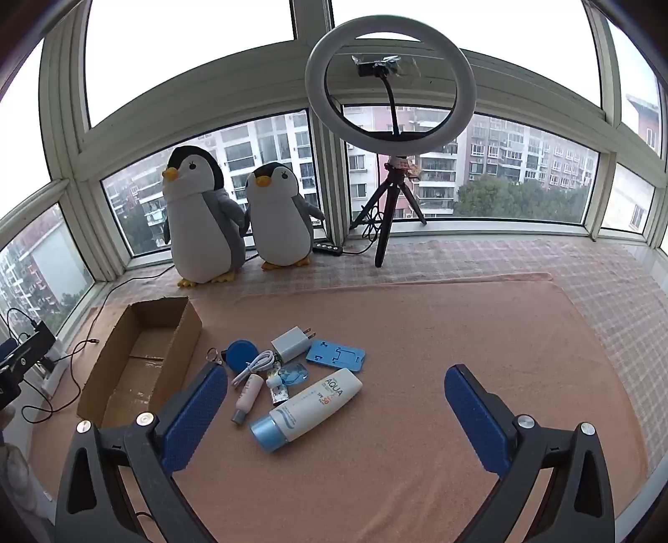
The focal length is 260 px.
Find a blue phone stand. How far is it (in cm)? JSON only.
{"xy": [336, 355], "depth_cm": 35.0}
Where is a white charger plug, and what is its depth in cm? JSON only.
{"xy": [290, 345], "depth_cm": 35.0}
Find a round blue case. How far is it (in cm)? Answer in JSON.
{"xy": [242, 355], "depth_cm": 34.2}
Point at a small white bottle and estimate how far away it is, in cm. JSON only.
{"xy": [249, 397], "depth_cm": 29.5}
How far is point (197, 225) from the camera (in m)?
0.453
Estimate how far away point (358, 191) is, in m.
0.575
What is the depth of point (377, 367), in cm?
33.4
